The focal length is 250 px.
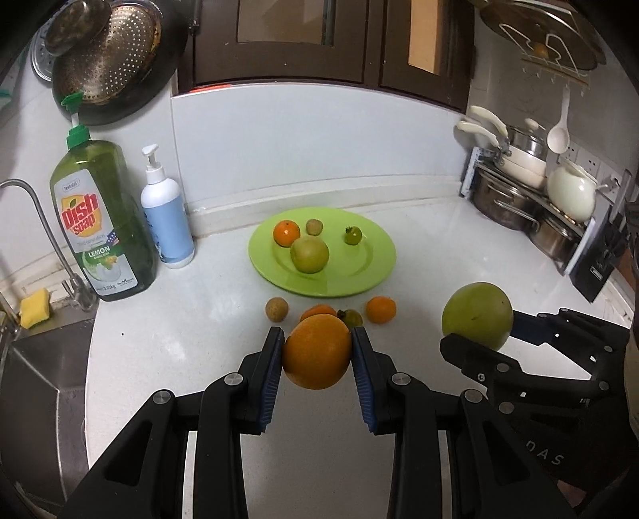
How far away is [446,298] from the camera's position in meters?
0.322

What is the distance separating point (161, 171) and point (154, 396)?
0.304 metres

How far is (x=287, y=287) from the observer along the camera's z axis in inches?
11.76

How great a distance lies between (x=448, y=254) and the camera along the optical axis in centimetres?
40.6

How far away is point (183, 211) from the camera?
30.8 cm

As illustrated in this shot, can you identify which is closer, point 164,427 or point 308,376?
point 164,427

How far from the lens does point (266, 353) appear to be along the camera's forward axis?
0.092 meters

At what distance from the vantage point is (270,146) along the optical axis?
0.376m

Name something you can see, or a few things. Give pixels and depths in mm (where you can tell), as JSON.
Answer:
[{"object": "little green tomato", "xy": [353, 235], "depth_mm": 383}, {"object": "sink", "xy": [36, 383]}, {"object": "green plate", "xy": [375, 271], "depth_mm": 337}, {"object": "small orange", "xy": [382, 309], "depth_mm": 272}, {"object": "brown fruit", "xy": [276, 309], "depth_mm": 270}, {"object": "white counter", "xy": [459, 248], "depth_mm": 425}]

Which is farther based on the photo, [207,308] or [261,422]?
[207,308]

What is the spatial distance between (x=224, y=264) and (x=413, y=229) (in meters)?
0.361

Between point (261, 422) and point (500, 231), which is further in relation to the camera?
point (500, 231)

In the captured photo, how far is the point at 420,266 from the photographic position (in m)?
0.373

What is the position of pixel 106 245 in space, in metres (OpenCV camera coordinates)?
(-0.268, -0.033, 0.226)

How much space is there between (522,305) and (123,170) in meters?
0.644

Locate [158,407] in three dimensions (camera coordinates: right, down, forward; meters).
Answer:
(-0.050, 0.043, 0.057)

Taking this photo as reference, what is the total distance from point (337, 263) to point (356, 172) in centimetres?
23.6

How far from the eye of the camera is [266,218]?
448mm
